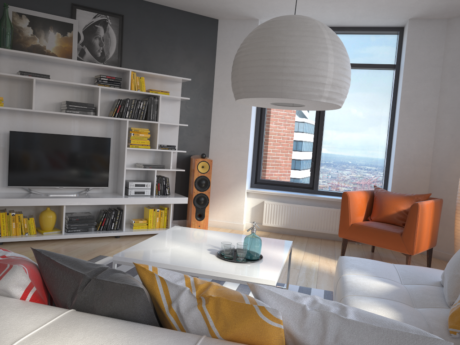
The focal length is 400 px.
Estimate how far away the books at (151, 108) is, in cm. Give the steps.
Endpoints: (153, 96), (149, 120)
True size ≈ 31.4 cm
Size in the image = √((153 - 149)² + (120 - 96)²) = 24 px
Distance = focal length · true size / size in the image = 400 · 31.4 / 24 = 523.3 cm
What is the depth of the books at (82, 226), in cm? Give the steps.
Endpoints: (64, 226), (96, 225)
True size ≈ 37.8 cm
Size in the image = √((96 - 64)² + (226 - 225)²) = 32 px
Distance = focal length · true size / size in the image = 400 · 37.8 / 32 = 472.5 cm
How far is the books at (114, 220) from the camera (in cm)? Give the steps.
Endpoints: (115, 208), (112, 230)
True size ≈ 26.7 cm
Size in the image = √((115 - 112)² + (230 - 208)²) = 22 px
Distance = focal length · true size / size in the image = 400 · 26.7 / 22 = 485.5 cm
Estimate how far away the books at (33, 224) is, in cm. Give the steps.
Endpoints: (31, 215), (34, 234)
True size ≈ 21.8 cm
Size in the image = √((34 - 31)² + (234 - 215)²) = 19 px
Distance = focal length · true size / size in the image = 400 · 21.8 / 19 = 458.9 cm
